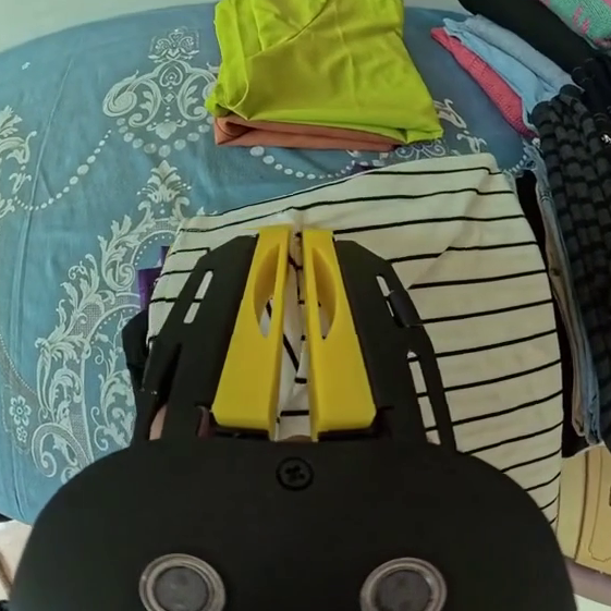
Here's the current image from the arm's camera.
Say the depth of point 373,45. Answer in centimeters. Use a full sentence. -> Point 373,45 appears at a camera distance of 44.5 cm.
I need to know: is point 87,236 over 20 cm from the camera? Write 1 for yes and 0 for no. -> 1
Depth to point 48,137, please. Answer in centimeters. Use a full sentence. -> Along the camera's viewing axis, point 48,137 is 42.0 cm out.
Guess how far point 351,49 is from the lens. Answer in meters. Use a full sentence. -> Looking through the camera, point 351,49 is about 0.429 m away.
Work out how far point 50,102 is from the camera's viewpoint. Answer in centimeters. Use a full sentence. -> Point 50,102 sits 43.2 cm from the camera.
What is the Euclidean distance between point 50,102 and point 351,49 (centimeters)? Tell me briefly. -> Straight-line distance, point 50,102 to point 351,49: 67.2 cm.
